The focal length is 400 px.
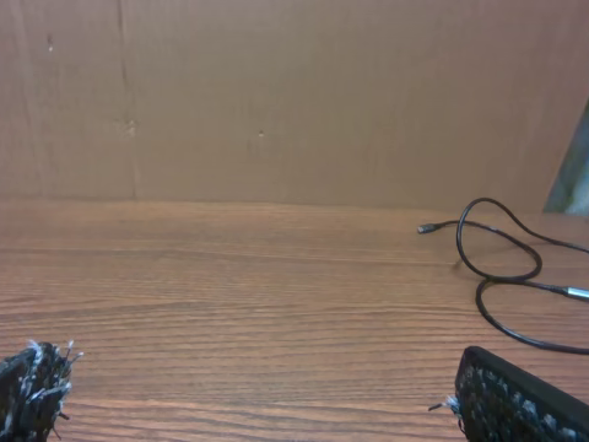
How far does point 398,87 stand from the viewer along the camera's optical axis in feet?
1.92

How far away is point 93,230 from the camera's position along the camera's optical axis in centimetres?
52.0

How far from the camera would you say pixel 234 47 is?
541 mm

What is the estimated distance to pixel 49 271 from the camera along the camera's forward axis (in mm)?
426

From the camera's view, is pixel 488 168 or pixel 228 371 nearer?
pixel 228 371

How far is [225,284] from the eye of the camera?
43.4 centimetres

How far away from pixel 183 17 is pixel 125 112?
0.514 feet

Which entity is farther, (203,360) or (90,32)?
(90,32)

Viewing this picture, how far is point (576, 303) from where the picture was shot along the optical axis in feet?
1.50

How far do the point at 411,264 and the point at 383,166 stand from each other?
190mm

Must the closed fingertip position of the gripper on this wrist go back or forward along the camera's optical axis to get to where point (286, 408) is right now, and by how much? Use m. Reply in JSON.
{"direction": "forward", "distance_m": 0.204}

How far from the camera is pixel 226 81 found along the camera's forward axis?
1.837 feet

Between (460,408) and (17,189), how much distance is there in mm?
702

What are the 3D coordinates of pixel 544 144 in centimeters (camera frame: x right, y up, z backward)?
(38.4, 11.9, -63.9)

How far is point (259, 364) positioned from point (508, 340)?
239mm

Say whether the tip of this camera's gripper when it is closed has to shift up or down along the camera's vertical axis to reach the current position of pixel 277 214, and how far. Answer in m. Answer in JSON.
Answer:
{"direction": "up", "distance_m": 0.045}

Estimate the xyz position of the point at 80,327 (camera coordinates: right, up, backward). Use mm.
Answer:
(-198, -98, -353)

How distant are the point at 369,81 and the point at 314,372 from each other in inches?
16.41

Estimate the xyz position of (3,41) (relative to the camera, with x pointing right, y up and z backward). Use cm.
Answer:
(-39.8, 24.6, -50.9)

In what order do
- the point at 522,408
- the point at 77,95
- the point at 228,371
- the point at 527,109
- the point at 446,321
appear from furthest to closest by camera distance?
the point at 527,109
the point at 77,95
the point at 446,321
the point at 228,371
the point at 522,408

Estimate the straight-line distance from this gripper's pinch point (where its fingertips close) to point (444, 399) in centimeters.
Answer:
27.9

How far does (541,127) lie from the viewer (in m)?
0.63

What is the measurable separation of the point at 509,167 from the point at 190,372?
0.58m

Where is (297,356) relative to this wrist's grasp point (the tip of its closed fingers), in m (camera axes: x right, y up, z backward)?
(0.009, -0.083, -0.253)

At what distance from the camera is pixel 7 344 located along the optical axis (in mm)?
327

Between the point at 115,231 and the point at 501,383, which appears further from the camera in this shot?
the point at 115,231

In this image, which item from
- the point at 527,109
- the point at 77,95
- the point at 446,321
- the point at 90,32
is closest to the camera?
the point at 446,321
